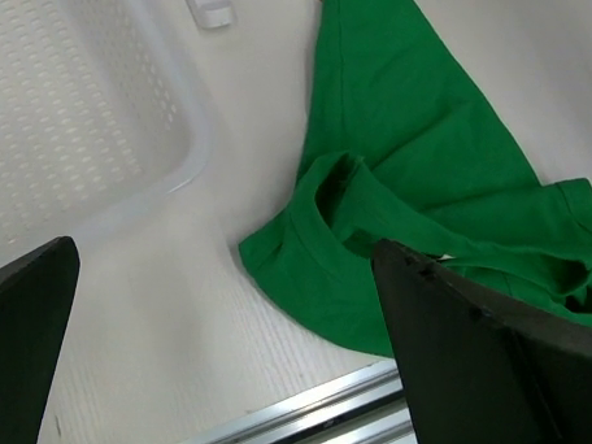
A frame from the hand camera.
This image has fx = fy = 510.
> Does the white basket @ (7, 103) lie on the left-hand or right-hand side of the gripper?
left
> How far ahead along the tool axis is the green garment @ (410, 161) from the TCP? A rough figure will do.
~20 cm
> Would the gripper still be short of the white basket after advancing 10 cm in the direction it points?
yep
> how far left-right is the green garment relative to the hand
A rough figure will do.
right 14 cm
